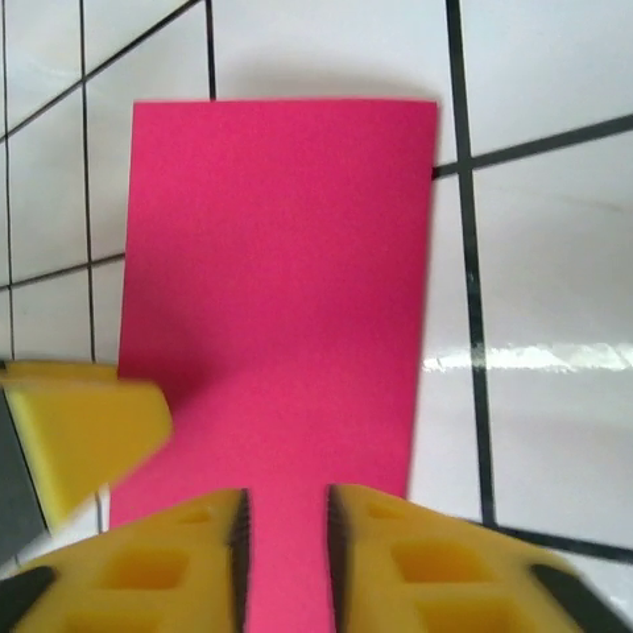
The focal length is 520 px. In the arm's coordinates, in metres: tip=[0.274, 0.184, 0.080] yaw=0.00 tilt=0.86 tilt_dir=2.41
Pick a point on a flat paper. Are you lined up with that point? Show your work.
Flat paper: pixel (278, 290)
Going straight down, the gripper lands at: (452, 454)
Error right in the image ≈ -0.042 m
Error up in the image ≈ 0.048 m
Image right, in the arm's axes = (cos(yaw), sin(yaw)) = (cos(0.00), sin(0.00)) = (1.000, 0.000)
Image up, in the arm's axes = (-sin(yaw), cos(yaw)) = (0.000, 1.000)
Move = error right * image right + error up * image up = -0.042 * (1.000, 0.000) + 0.048 * (0.000, 1.000) = (-0.042, 0.048) m
New position = tip + move = (0.274, 0.184) + (-0.042, 0.048) = (0.232, 0.232) m
Distance to move = sqrt((-0.042)^2 + 0.048^2) = 0.064 m
Lined up (within 0.02 m)? 0.064 >= 0.02, so no
